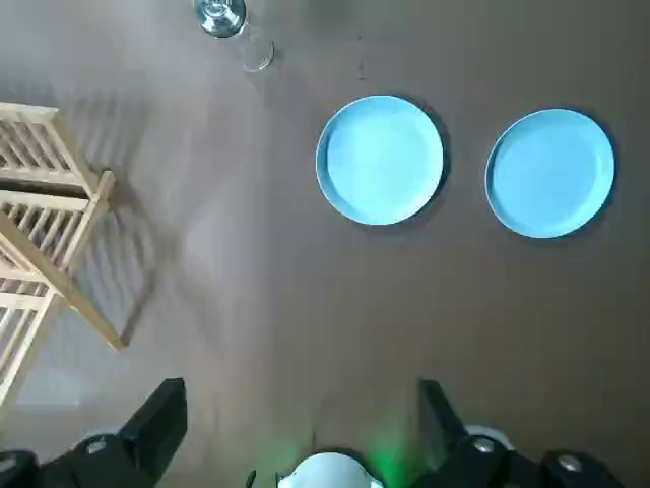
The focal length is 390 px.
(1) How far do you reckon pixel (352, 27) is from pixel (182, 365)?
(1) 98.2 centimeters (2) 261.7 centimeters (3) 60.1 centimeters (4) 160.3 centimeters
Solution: 3
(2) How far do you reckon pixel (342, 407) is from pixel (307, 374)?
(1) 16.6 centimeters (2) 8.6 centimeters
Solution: 2
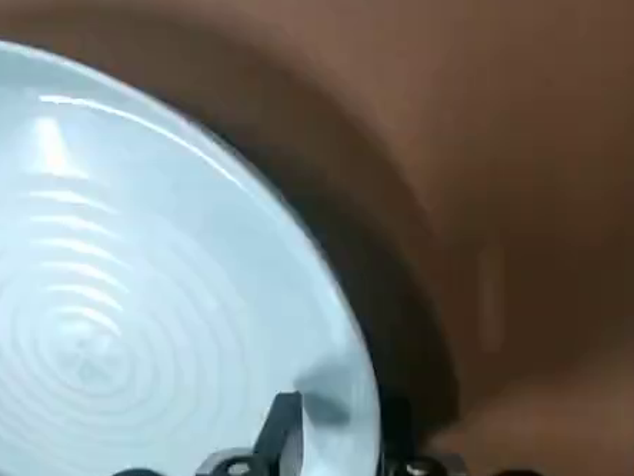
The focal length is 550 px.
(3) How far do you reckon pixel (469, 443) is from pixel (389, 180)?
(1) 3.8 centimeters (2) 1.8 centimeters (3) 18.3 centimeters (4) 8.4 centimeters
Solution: 4
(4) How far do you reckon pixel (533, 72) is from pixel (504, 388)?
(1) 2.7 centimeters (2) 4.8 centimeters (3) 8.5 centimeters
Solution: 3
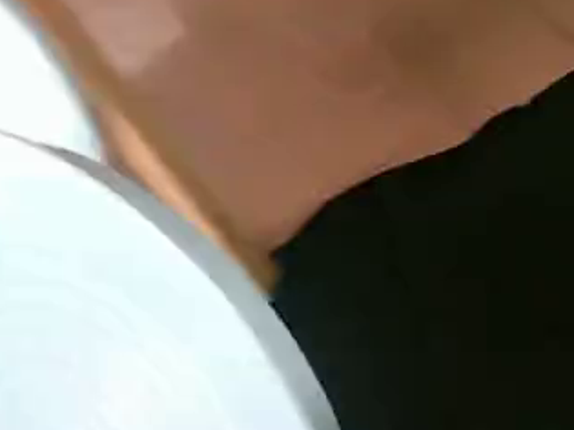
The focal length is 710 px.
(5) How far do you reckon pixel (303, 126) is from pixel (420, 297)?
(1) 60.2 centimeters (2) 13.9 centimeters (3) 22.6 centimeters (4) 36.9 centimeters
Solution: 3
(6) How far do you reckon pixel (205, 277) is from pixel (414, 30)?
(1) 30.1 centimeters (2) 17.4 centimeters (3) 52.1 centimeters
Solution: 3
